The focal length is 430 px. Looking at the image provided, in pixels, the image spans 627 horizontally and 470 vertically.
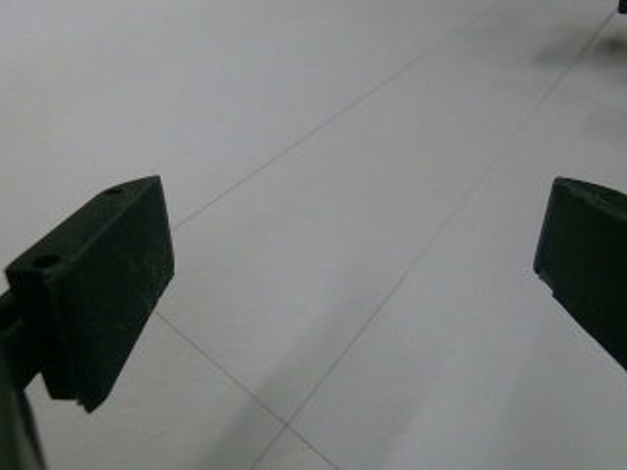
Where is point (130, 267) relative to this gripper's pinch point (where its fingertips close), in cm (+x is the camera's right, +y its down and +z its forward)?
(-4.3, 1.1, -2.7)

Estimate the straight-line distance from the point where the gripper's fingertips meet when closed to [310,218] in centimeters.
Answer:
9.0

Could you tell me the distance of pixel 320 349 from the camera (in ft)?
0.506

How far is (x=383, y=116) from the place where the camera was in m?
0.260

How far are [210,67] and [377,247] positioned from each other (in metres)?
0.175

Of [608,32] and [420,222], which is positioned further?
[608,32]

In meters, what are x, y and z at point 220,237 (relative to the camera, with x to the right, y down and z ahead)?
(-0.040, 0.001, 0.185)

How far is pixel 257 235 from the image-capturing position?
18.7 cm

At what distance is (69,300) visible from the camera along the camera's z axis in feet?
0.211

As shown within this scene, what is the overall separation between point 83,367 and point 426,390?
115 millimetres

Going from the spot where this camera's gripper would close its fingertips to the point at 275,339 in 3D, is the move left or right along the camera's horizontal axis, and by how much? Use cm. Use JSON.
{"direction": "left", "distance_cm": 2.2}

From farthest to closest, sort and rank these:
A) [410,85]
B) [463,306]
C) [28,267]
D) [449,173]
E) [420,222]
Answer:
[410,85]
[449,173]
[420,222]
[463,306]
[28,267]

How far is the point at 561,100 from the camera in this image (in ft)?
0.970

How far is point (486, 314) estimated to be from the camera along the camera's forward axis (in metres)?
0.171

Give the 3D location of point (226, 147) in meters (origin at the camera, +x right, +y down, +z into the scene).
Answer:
(-0.046, -0.046, 0.226)

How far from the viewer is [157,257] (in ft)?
0.303

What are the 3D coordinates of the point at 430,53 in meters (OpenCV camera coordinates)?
(0.091, -0.141, 0.326)

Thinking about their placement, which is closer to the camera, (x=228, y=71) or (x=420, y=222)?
(x=420, y=222)

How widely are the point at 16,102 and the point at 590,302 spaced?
0.907ft

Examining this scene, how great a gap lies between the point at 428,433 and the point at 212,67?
0.248m

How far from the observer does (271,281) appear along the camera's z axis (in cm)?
17.2

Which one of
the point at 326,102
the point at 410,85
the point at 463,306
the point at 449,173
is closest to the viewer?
the point at 463,306

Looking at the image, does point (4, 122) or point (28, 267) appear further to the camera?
point (4, 122)

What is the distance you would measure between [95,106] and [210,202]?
0.332 feet

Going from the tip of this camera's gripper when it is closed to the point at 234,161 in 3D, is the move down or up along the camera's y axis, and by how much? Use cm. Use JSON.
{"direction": "up", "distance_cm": 3.3}

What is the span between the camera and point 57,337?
0.212 ft

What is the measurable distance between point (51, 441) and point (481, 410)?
13.6cm
